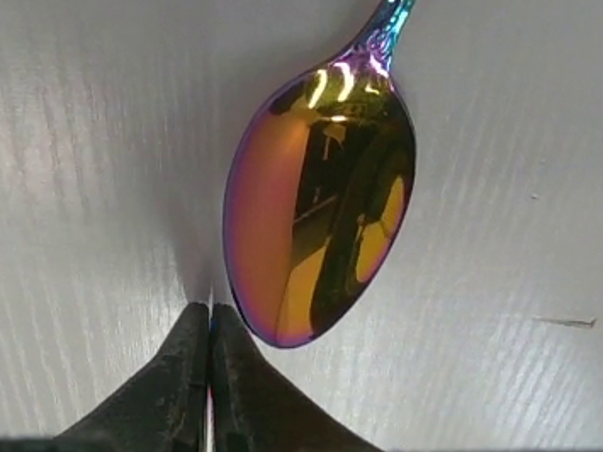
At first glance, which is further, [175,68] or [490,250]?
[490,250]

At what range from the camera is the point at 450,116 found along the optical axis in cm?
12.8

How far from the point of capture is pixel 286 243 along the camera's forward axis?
0.12 meters

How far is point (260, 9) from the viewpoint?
11.2 centimetres

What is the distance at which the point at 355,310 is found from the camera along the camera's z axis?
15.6 cm

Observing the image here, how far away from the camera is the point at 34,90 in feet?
0.38

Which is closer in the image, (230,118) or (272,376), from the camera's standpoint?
(272,376)

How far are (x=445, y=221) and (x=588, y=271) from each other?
3.7cm

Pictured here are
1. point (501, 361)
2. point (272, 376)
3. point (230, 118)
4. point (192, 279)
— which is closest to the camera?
point (272, 376)

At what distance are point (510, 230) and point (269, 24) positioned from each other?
0.07 meters

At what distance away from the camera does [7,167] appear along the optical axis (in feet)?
0.41

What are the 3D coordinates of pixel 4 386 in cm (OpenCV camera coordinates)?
(-7.6, 4.1, 16.1)

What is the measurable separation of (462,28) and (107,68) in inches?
2.43

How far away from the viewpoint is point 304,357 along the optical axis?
16.4 centimetres

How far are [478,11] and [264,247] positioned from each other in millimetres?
55

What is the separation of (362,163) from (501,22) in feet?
0.11

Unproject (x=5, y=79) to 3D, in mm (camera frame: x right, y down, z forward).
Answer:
(-53, -26, 113)

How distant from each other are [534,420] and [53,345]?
0.13m

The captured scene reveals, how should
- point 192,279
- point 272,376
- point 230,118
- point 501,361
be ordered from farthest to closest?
1. point 501,361
2. point 192,279
3. point 230,118
4. point 272,376

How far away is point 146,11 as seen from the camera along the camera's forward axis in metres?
0.11

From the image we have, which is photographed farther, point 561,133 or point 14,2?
point 561,133

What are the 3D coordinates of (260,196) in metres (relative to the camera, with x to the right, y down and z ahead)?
(-0.008, -0.005, 0.120)

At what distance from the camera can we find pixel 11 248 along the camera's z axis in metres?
0.14
